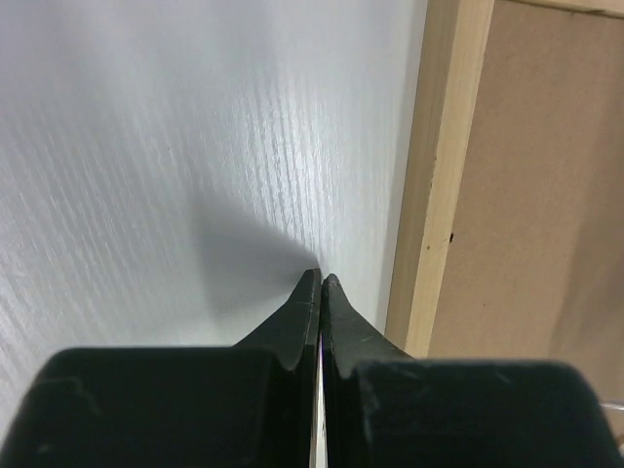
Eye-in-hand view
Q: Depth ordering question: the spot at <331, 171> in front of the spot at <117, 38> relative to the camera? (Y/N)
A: N
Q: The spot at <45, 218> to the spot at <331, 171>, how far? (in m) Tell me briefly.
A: Best guess: 0.088 m.
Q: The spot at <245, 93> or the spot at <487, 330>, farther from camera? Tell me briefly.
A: The spot at <487, 330> is deeper.
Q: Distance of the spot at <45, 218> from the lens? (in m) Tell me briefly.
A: Close to 0.102 m.
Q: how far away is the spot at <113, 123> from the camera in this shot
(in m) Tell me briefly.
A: The spot at <113, 123> sits about 0.100 m away.
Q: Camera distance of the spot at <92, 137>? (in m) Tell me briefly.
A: Looks like 0.099 m.
